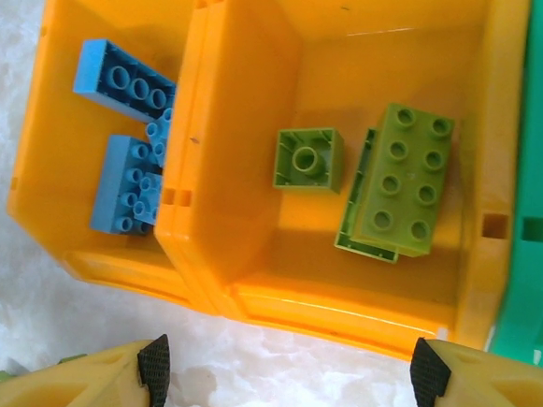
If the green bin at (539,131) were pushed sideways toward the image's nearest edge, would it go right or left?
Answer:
right
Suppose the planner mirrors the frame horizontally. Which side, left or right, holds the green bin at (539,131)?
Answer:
left
